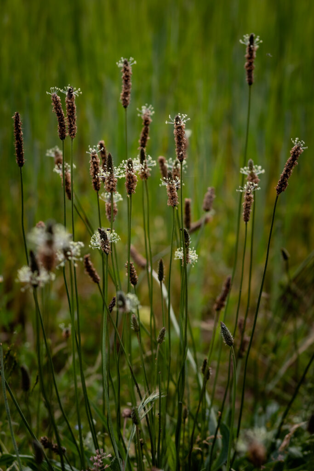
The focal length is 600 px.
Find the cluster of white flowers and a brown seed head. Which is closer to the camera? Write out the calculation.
Cluster of white flowers: at (34, 277), depth ≈ 34.7 cm
Brown seed head: at (290, 165), depth ≈ 41.4 cm
Compare the depths: 34.7 < 41.4
Closer: cluster of white flowers
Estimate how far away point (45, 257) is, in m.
0.32
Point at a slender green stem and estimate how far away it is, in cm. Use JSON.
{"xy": [255, 318], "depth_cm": 45.7}
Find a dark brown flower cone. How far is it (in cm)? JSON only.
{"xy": [18, 140], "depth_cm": 42.1}
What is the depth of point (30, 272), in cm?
35.1
